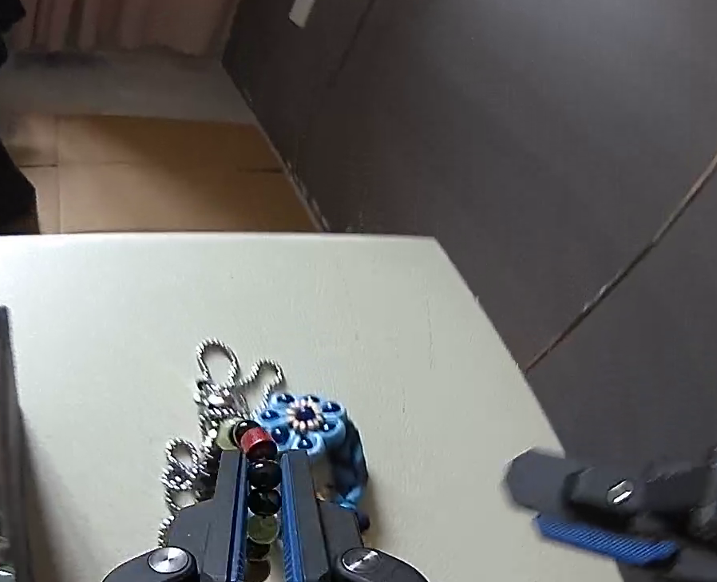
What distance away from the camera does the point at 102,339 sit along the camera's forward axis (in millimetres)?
186

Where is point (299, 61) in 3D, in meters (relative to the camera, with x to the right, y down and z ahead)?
(-0.125, -0.573, 1.127)

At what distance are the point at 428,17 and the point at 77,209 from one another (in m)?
0.736

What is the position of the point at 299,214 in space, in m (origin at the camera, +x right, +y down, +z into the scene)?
(-0.127, -0.171, 1.079)

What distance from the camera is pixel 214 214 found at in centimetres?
95.3

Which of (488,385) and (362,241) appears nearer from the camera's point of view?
(488,385)

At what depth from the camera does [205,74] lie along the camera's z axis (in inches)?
54.55

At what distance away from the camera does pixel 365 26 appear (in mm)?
920

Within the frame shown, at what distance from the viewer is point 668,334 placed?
50.1 cm

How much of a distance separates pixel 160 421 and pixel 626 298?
559 mm

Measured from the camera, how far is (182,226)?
887 mm

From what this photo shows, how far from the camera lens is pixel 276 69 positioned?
1.215m

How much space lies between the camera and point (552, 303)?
639mm

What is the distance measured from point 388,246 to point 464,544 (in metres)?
0.192

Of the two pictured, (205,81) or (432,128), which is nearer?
(432,128)

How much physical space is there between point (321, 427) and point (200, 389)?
0.053m

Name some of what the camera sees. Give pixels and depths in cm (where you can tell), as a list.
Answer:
- grey wall (535,21): 61.8 cm
- white table (113,293): 20.4 cm
- blue flower bracelet (306,421)
- dark beaded bracelet (264,494)
- silver chain (212,378)
